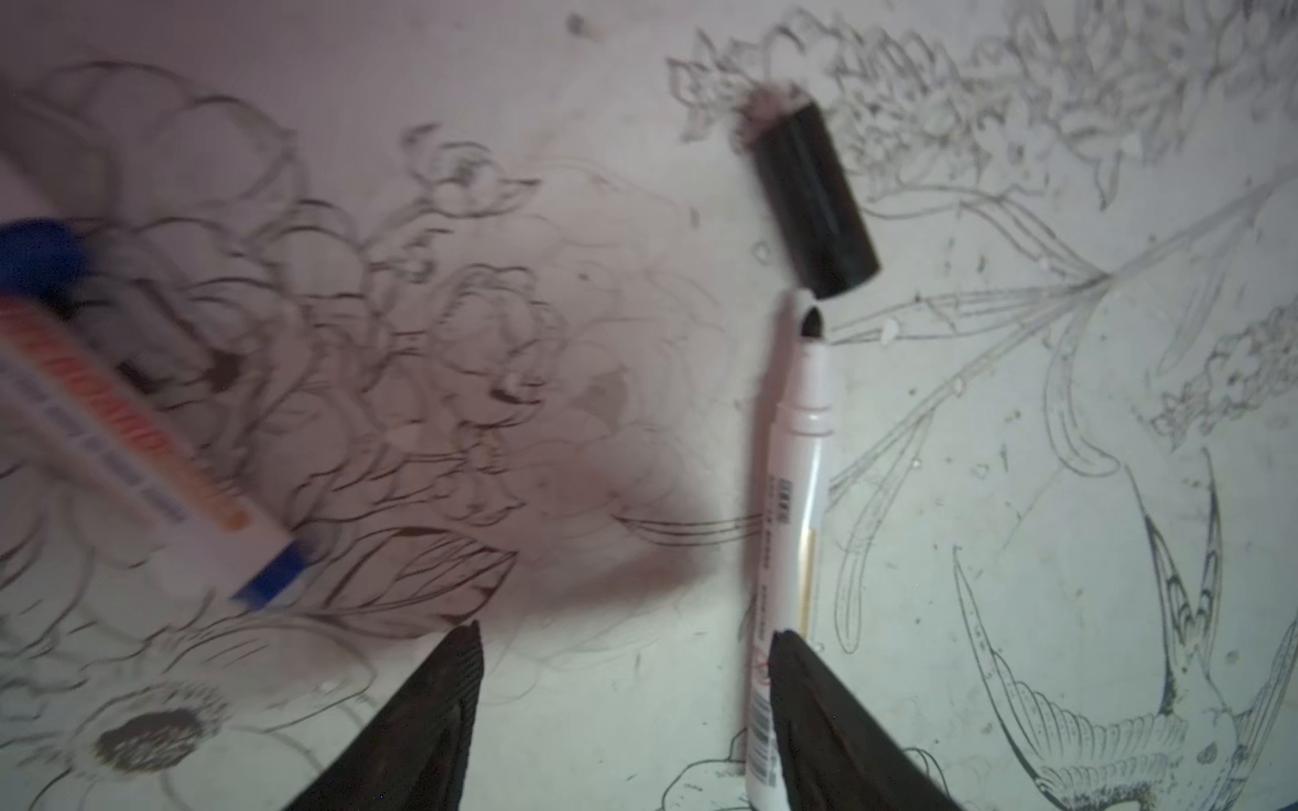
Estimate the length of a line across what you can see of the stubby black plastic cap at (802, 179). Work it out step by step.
Real size ≈ 4.0 cm
Opposite edges: (773, 103), (847, 293)
Apparent size = √((847 − 773)² + (293 − 103)²) = 204 px
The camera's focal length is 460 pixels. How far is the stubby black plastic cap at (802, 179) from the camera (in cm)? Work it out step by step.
Depth = focal length × real size ÷ apparent size = 460 × 4.0 ÷ 204 = 9.0 cm
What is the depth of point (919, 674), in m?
0.132
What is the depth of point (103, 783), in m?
0.106
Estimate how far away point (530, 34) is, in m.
0.086
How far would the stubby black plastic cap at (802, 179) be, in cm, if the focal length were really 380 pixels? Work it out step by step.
Depth = focal length × real size ÷ apparent size = 380 × 4.0 ÷ 204 = 7.5 cm
